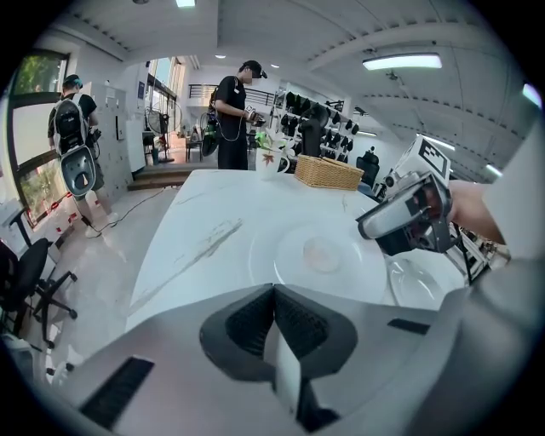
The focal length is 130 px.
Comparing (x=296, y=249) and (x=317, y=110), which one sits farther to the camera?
(x=317, y=110)

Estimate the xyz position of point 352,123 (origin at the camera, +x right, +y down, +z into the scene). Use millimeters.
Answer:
(1888, -2279, 2295)

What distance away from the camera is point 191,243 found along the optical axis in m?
0.15

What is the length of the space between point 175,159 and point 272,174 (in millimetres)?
3779

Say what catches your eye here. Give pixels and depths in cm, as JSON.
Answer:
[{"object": "wicker basket", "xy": [328, 173], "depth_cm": 42.9}]

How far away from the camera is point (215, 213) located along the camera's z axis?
0.21 meters

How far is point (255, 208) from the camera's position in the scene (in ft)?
0.82

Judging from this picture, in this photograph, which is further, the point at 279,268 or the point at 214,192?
the point at 214,192

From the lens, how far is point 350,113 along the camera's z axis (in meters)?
2.59

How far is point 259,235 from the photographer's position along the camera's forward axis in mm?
185

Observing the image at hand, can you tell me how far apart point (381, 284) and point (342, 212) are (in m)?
0.20

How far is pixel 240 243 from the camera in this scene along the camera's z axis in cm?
16.7

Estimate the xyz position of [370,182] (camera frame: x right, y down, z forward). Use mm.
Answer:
(1762, -661, 1903)

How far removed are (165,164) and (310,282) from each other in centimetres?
365.8

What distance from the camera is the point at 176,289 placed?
9.8 centimetres

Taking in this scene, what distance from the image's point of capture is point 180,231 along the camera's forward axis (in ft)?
0.53

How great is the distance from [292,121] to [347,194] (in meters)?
2.41
